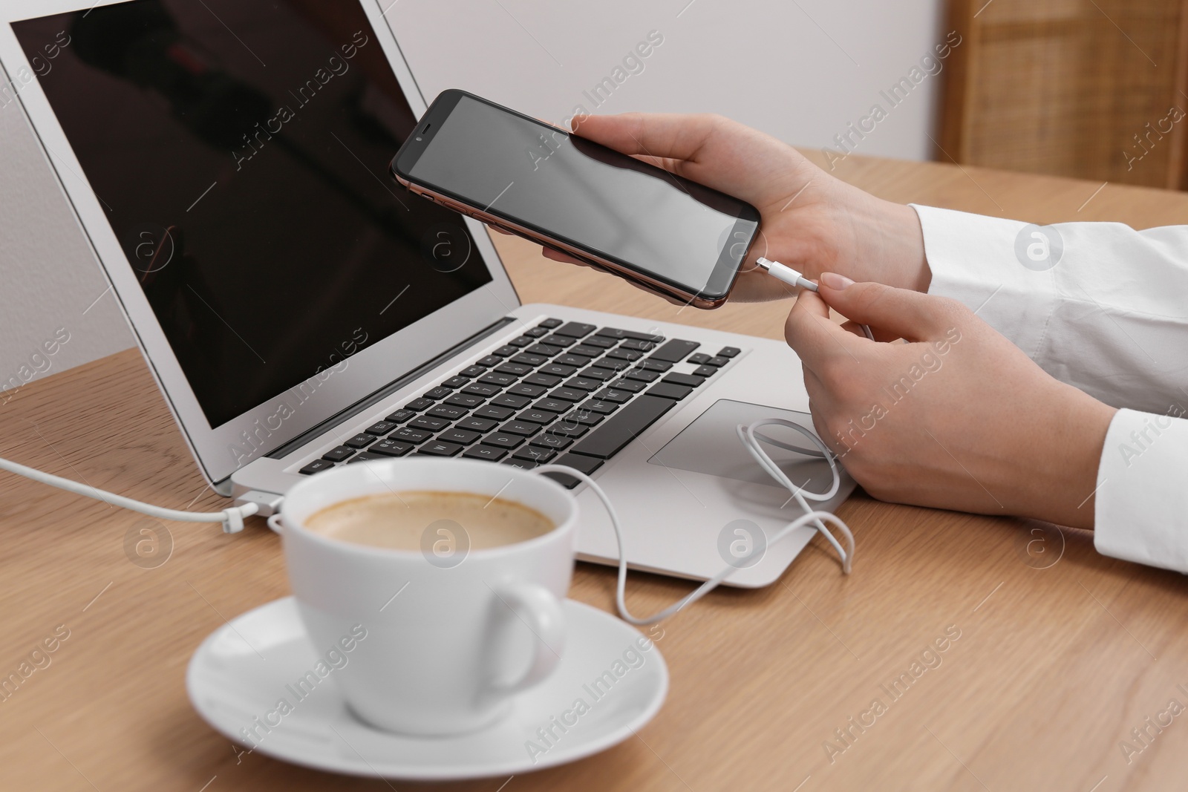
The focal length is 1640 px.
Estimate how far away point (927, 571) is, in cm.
59.9
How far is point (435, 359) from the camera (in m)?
0.754
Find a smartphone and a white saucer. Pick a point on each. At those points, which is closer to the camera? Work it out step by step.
Smartphone: pixel (578, 200), depth ~ 68.2 cm
White saucer: pixel (367, 750), depth ~ 47.9 cm
Compare the depths: 47.9 < 68.2
Closer: white saucer
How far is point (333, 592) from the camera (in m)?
0.470
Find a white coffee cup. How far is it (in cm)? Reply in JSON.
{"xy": [433, 597], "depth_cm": 46.4}
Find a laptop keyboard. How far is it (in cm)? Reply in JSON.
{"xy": [542, 400], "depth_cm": 70.6}
